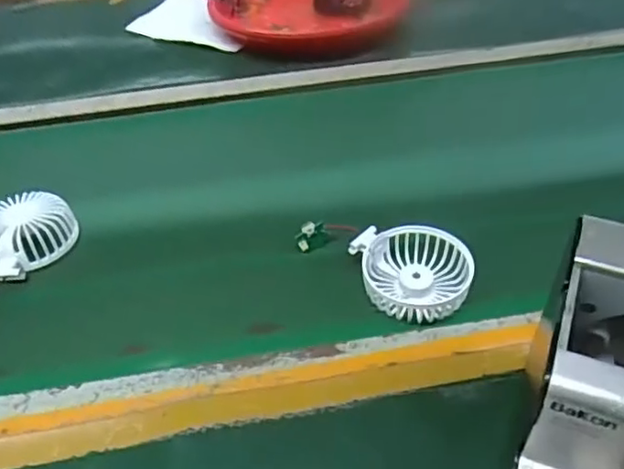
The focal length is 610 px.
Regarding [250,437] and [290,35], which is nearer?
[250,437]

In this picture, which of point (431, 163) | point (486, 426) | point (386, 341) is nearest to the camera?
point (486, 426)

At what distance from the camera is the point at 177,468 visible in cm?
40.5

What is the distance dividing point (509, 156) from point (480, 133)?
0.149 feet

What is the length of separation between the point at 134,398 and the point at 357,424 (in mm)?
165

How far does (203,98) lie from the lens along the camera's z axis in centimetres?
75.4

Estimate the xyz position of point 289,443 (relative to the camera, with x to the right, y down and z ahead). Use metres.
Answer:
(-0.015, 0.141, 0.414)

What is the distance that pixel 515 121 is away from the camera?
0.756 meters

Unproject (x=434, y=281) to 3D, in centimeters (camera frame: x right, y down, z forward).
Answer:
(10.0, 3.9, 50.2)

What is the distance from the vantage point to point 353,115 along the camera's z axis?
0.800 m

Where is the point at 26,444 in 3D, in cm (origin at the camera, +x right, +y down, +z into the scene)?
(-19.9, 14.6, 42.7)

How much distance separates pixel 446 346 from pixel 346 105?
0.426 meters

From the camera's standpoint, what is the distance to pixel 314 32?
838 millimetres

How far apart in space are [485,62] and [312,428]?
21.00 inches

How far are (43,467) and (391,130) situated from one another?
55.7 cm

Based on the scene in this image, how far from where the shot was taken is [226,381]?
45.3cm

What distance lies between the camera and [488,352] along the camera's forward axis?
449 millimetres

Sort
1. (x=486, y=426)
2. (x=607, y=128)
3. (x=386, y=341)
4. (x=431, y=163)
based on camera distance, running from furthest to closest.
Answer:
(x=431, y=163)
(x=607, y=128)
(x=386, y=341)
(x=486, y=426)

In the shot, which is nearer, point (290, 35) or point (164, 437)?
point (164, 437)

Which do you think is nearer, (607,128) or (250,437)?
(250,437)

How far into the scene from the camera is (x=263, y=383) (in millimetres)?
448

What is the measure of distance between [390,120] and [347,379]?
0.432m

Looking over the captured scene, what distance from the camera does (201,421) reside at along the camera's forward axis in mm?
426
